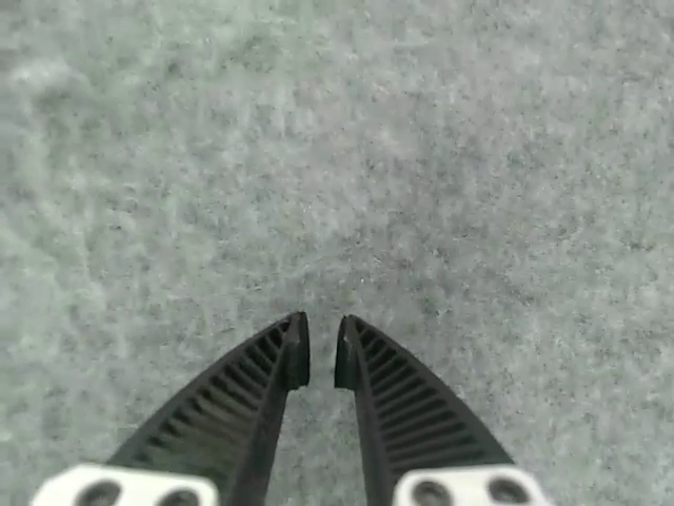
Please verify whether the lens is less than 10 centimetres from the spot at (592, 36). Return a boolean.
False
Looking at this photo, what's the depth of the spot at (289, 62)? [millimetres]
Estimated at 170 millimetres.
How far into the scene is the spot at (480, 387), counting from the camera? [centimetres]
Roughly 15.8 centimetres.
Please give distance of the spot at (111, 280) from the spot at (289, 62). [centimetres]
About 9.5 centimetres, straight-line.
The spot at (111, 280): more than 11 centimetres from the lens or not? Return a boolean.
True
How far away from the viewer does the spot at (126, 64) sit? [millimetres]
Approximately 159 millimetres.
